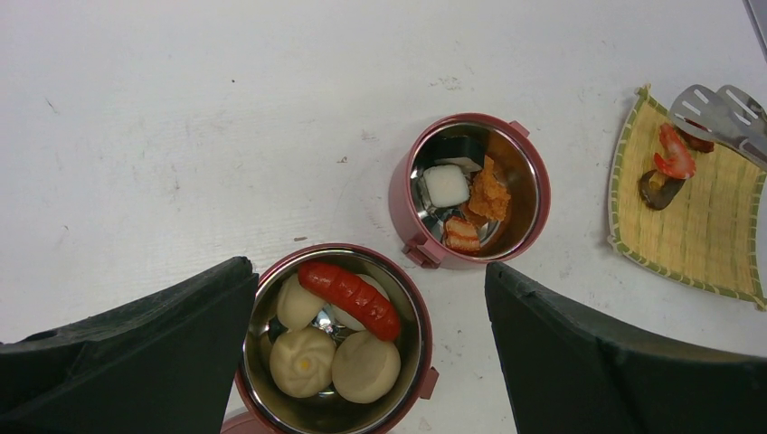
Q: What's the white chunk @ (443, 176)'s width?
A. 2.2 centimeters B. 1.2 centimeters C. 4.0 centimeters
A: C
